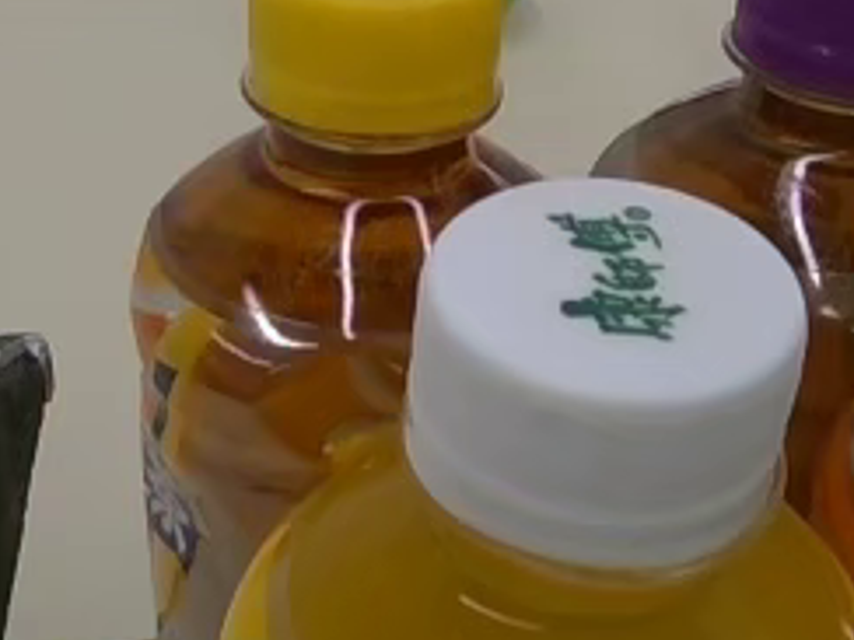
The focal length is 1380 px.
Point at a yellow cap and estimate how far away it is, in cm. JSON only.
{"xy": [376, 8], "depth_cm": 14.8}
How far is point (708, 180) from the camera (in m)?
0.177
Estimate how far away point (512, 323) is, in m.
0.098
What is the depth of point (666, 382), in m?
0.093
